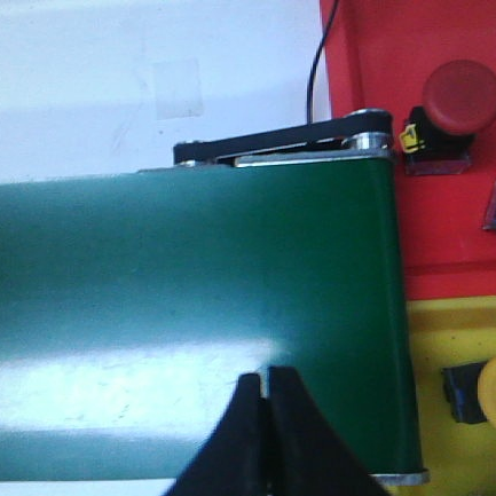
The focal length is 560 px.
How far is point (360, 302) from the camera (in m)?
0.264
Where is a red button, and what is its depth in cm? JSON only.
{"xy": [464, 92], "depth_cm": 27.4}
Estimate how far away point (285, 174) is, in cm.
27.7
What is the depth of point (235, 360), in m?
0.263
